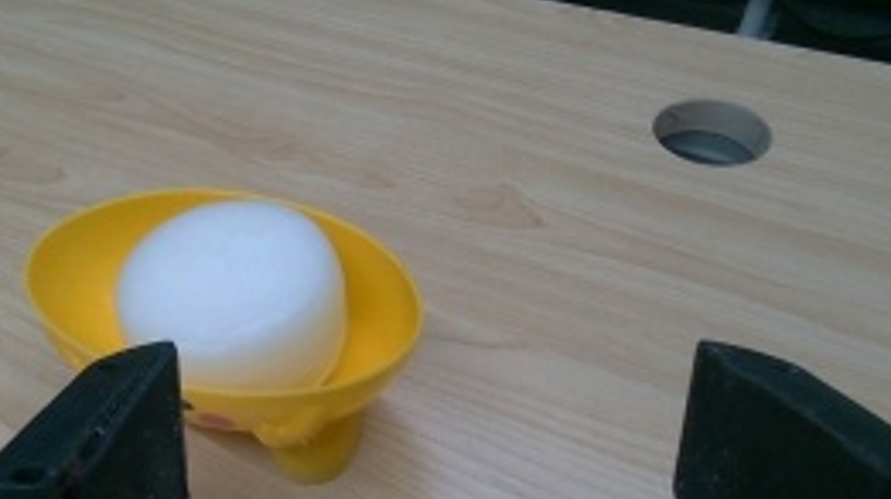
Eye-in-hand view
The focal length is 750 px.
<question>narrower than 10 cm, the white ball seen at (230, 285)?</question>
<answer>Yes</answer>
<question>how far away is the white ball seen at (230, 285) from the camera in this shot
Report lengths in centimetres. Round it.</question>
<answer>20</answer>
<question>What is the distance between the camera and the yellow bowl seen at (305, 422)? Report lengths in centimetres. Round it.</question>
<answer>20</answer>
